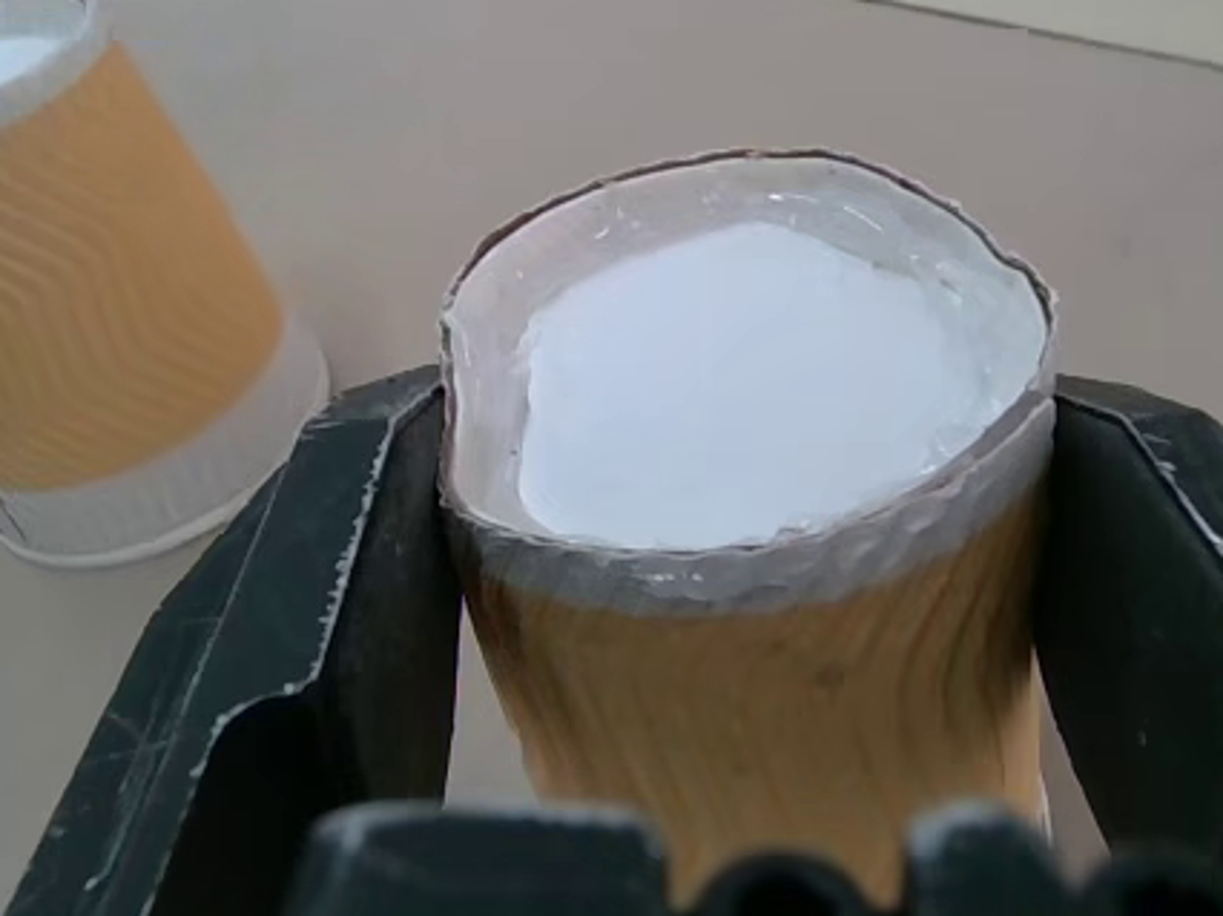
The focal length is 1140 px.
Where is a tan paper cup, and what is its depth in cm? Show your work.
Pixel: (747, 380)
Endpoints: (452, 526), (1037, 526)
Size in the image = 1037 - 452 = 585 px
True size: about 4.4 cm
Depth = focal length * true size / size in the image = 1140 * 4.4 / 585 = 8.6 cm
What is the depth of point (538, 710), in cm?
9.1
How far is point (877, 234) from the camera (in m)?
0.11
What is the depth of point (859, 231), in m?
0.11
